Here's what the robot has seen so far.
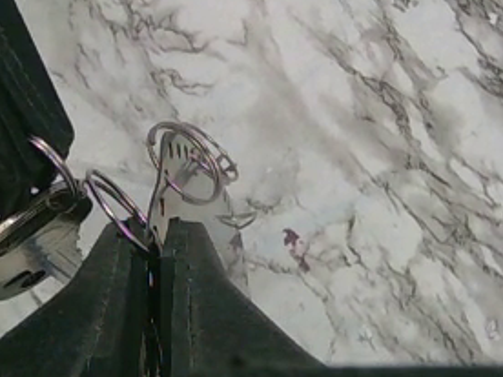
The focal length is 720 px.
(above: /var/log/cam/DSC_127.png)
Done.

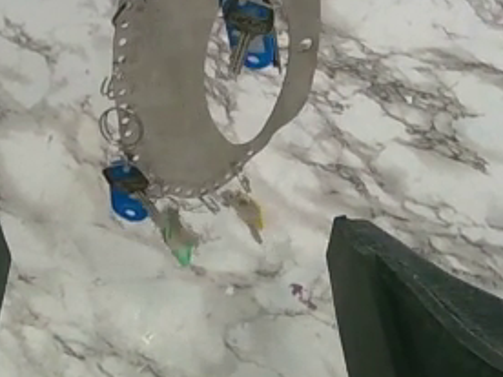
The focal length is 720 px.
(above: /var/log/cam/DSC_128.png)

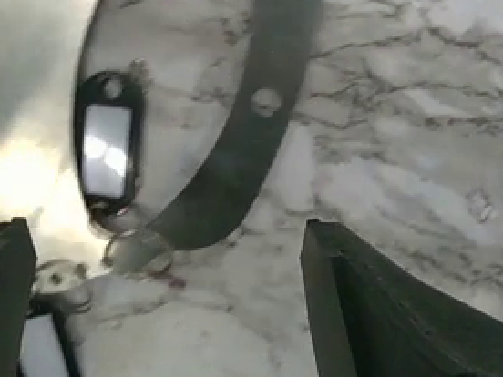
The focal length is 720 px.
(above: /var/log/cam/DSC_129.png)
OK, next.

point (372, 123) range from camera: 9.1 in
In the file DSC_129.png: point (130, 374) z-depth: 10.1 in
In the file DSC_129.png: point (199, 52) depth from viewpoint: 9.0 in
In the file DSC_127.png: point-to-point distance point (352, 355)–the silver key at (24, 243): 10.7 in
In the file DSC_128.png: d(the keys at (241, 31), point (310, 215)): 10.7 in
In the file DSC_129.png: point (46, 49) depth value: 9.0 in
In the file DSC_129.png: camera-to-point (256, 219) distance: 9.5 in
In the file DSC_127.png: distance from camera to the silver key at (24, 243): 5.1 in
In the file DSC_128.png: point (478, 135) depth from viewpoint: 22.3 in
